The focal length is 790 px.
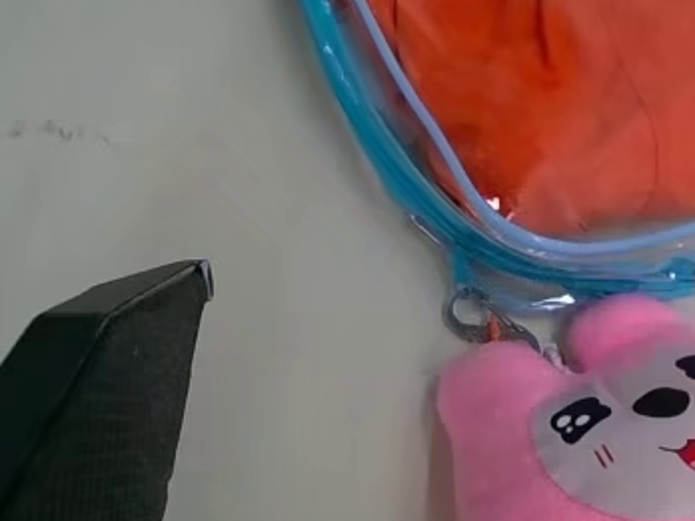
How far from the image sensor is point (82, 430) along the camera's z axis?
0.070 meters

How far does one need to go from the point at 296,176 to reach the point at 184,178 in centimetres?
3.7

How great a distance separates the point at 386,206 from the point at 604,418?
0.363 feet

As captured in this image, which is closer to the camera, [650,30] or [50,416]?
[50,416]

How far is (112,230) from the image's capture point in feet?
0.859

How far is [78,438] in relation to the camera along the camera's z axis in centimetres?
6.9

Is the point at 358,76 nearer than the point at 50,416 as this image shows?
No

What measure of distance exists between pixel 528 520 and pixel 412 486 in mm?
57

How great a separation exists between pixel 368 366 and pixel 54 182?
0.121 meters

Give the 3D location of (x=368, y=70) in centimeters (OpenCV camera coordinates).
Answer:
(0.7, -6.4, 26.6)

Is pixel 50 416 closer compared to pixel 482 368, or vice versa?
pixel 50 416

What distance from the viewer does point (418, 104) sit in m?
0.248

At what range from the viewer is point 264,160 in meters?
0.273

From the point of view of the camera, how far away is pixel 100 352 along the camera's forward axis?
0.075 m

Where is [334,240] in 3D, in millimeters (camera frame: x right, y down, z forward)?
(-4, -7, 258)

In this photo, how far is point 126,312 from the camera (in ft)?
0.267

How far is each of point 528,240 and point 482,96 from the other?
2.12 inches

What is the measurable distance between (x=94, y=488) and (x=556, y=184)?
0.190 metres

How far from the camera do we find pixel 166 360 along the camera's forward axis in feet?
0.301

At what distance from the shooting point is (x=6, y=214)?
0.865 feet

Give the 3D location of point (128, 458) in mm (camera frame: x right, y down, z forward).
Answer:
(-21, 19, 80)
